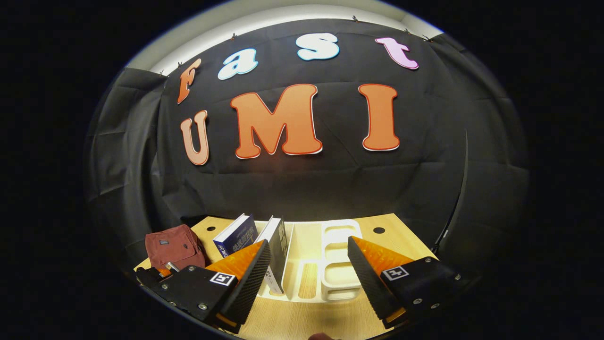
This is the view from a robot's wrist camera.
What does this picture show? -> A fisheye view shows a two-fingered gripper over a wooden table with books, a cream compartment tray and a dark red fabric item, in front of a dark curtain with large colourful letters.
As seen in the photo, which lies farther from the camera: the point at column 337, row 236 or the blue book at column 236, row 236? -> The point at column 337, row 236.
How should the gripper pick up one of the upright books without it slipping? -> Grip firmly across its thickness
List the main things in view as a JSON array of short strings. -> ["dark curtain", "colourful cut-out letters", "books", "dark red fabric item", "cream tray with compartments", "wooden table", "gripper fingers"]
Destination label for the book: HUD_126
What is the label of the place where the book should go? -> The book should go to HUD_126.
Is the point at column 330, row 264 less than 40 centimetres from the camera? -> Yes.
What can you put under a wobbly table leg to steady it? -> A folded piece of card
